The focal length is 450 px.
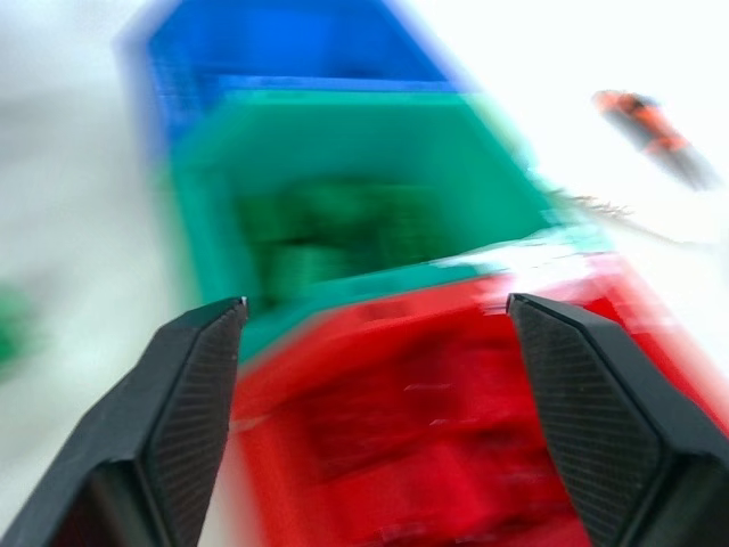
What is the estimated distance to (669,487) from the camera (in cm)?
5.7

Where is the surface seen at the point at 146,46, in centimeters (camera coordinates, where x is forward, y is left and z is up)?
(25.5, 12.1, 13.0)

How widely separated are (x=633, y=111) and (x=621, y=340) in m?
0.53

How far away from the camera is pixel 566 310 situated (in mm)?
85

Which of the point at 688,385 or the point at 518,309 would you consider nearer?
the point at 518,309

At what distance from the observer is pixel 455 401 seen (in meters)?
0.18

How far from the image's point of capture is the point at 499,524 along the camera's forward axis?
0.16 meters

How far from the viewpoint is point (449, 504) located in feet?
0.52

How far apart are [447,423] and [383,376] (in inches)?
1.19

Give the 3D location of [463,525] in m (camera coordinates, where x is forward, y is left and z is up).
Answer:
(0.154, -0.036, -0.087)

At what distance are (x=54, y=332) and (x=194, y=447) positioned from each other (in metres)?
0.17

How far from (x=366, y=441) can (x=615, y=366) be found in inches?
4.72

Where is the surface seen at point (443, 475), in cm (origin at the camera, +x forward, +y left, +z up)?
(16.4, -3.1, -7.4)

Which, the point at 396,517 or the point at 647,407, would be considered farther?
the point at 396,517

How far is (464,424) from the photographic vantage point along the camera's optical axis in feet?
0.57

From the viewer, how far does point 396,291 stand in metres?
0.17

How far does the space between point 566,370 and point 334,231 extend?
0.542ft

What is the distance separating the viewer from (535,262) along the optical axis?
193 millimetres

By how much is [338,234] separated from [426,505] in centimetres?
13.0

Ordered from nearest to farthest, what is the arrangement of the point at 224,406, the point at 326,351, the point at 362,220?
the point at 224,406, the point at 326,351, the point at 362,220

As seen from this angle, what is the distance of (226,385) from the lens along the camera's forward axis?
86mm

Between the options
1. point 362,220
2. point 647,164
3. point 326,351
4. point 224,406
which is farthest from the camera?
point 647,164

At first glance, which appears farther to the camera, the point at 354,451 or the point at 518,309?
the point at 354,451
